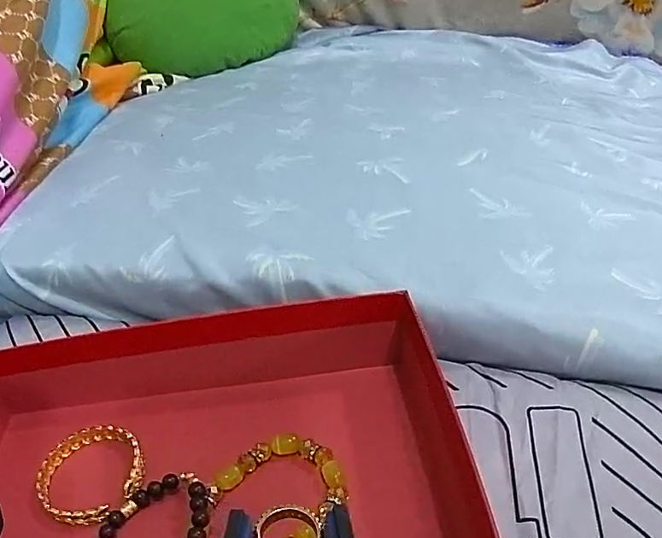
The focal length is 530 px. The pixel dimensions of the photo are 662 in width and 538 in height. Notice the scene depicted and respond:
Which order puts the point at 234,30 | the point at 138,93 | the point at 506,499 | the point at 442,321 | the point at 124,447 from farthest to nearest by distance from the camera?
the point at 234,30
the point at 138,93
the point at 442,321
the point at 124,447
the point at 506,499

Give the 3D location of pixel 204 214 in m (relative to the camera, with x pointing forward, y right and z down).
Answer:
(0.366, -0.088, -0.040)

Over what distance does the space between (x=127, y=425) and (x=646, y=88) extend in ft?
2.837

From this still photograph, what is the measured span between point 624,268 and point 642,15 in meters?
0.778

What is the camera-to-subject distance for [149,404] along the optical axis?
0.872ft

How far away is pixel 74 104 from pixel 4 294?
0.329 meters

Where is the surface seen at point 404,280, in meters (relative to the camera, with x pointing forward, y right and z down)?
(0.294, 0.041, 0.006)

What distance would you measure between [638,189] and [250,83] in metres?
0.522

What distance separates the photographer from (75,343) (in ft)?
0.818

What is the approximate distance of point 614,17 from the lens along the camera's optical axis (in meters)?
0.798

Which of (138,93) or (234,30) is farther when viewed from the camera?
(234,30)

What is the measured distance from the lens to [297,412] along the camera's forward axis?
0.257m

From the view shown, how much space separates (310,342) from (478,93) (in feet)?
1.586

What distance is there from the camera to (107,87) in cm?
66.0

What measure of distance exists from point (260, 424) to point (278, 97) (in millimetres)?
477

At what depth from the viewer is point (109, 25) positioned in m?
0.748

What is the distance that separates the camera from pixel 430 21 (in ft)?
3.015

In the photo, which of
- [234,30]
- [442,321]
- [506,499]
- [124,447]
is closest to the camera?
[506,499]

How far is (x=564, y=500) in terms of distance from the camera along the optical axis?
0.203m

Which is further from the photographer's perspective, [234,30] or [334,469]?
[234,30]

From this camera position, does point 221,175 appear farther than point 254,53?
No

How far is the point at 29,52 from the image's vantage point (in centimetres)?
45.9

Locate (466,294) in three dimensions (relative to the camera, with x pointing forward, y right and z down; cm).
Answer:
(28.3, 7.4, 1.2)
